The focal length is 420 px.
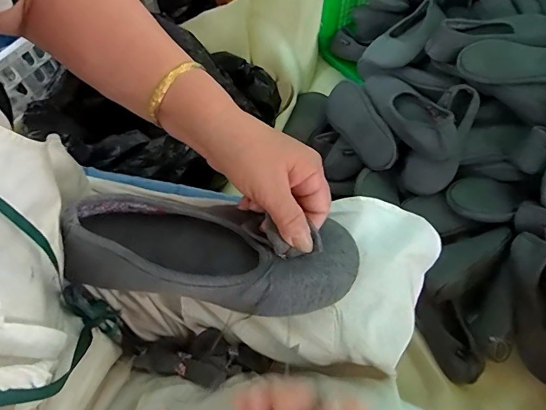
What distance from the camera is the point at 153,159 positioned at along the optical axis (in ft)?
1.96

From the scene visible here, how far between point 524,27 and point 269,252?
80.2cm

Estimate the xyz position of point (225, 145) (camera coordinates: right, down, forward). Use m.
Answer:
(-0.035, -0.043, 0.303)

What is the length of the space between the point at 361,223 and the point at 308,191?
3.04 inches

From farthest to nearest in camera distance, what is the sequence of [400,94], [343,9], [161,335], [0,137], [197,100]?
[343,9]
[400,94]
[161,335]
[197,100]
[0,137]

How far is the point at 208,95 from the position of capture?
31.2cm

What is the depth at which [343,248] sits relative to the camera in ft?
1.13

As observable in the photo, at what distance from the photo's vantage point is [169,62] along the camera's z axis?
31.4 centimetres

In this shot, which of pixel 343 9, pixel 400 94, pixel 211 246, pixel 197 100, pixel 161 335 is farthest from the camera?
pixel 343 9

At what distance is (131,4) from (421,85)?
27.63 inches

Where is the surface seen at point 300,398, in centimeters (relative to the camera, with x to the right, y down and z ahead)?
(1.6, 11.5, 25.5)

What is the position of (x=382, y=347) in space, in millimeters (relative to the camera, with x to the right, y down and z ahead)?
(95, 124, 372)

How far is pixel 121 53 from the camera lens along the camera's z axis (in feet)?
1.03

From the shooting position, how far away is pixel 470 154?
2.773 ft

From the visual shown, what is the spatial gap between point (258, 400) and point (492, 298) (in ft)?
1.97

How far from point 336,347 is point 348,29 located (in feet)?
2.77

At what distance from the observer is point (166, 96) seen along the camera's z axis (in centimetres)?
31.5

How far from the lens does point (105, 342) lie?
351 mm

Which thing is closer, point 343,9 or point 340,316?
point 340,316

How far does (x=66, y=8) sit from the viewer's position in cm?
31.0

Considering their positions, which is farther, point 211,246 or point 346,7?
point 346,7

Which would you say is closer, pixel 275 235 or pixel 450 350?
pixel 275 235

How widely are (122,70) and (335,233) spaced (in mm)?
214
